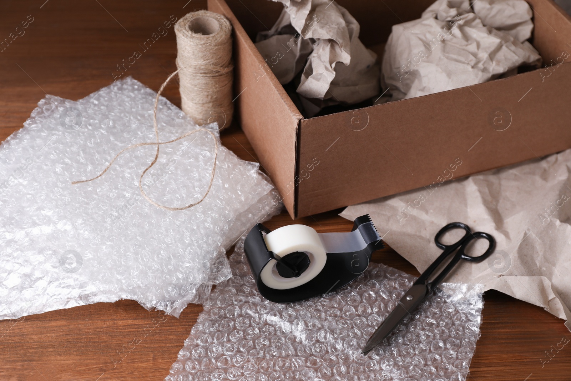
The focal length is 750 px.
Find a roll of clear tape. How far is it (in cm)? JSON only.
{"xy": [289, 245], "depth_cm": 63.0}
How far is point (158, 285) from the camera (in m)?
0.658
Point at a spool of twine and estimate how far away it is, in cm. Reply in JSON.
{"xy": [205, 67], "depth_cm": 74.9}
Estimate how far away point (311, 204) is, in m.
0.720
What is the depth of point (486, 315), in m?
0.671
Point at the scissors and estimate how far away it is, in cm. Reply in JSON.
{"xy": [427, 284], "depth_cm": 66.5}
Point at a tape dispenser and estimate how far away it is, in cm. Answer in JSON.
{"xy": [308, 259], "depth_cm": 65.0}
